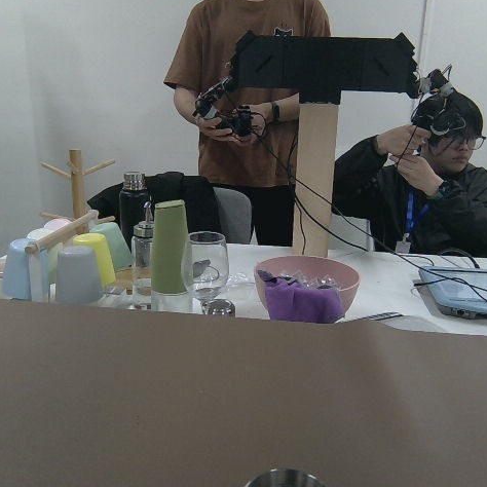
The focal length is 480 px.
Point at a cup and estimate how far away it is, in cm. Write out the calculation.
Position in the image: (77, 273)
Opposite edges: (57, 274), (99, 274)
Size in the image = 99 - 57 = 42 px
Physical size ≈ 6.4 cm
Depth = focal length × physical size / size in the image = 480 × 6.4 / 42 = 73.1 cm
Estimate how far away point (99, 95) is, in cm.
253.3
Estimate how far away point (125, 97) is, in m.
2.536
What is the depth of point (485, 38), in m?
2.315
